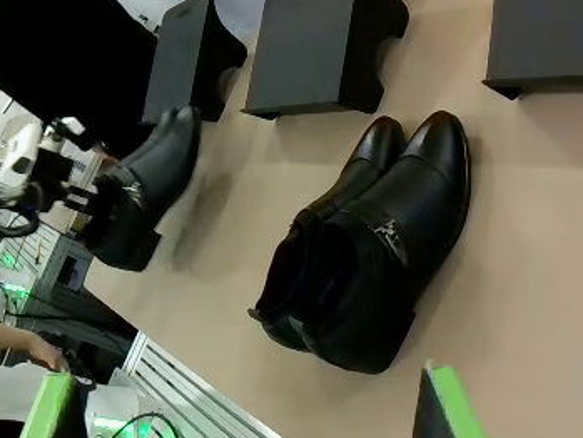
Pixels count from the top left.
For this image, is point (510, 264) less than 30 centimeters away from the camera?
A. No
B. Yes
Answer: A
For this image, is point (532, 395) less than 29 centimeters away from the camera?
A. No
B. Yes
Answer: A
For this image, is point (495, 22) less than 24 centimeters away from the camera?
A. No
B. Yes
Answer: A
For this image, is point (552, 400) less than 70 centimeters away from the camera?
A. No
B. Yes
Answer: B
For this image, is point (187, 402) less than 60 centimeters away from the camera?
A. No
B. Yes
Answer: A
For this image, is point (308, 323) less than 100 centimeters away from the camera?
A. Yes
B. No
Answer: A
